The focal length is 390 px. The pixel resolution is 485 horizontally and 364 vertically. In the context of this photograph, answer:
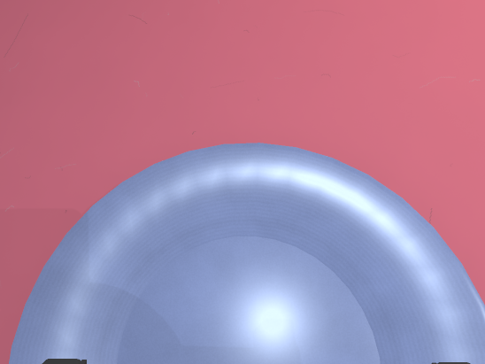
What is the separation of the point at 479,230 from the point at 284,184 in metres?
0.106

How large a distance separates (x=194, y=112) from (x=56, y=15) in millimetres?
136

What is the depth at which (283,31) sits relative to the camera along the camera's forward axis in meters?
0.259

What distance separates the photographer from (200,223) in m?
0.214

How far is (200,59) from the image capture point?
25.8 centimetres

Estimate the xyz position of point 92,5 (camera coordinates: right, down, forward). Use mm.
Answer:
(-109, -129, 281)

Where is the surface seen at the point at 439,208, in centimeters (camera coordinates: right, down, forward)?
(10.7, 1.5, 21.3)

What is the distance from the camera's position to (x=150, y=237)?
0.212m

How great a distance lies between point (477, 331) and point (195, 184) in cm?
15.2

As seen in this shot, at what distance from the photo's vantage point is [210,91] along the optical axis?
249mm

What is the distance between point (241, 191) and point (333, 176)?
0.050m

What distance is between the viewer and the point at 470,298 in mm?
180

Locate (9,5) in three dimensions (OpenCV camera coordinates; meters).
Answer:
(-0.174, -0.132, 0.288)

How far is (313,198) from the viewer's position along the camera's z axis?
0.208 metres

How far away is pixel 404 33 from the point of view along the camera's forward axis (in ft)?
0.820

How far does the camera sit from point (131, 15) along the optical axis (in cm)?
27.5
